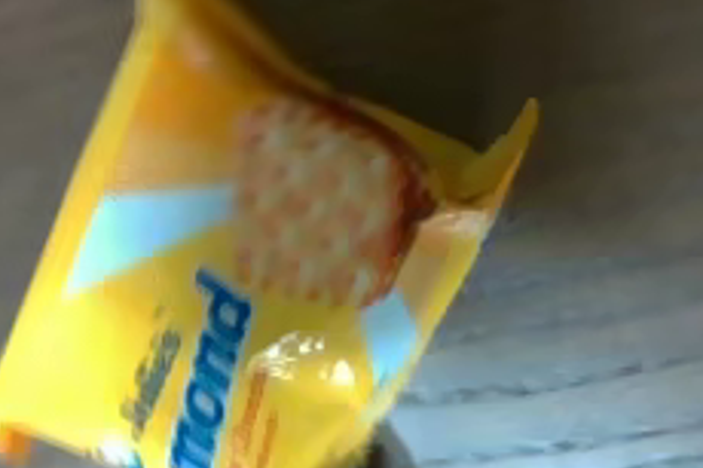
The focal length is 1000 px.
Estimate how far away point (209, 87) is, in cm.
12.0
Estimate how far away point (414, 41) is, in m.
0.14
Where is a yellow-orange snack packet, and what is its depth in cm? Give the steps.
Location: (276, 215)
Edges: (67, 194), (440, 322)
Apparent size = √((440 - 67)² + (322 - 194)²) = 394 px
Real size ≈ 5.0 cm
Distance = focal length × real size / apparent size = 1000 × 5.0 / 394 = 12.7 cm
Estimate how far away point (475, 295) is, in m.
0.14
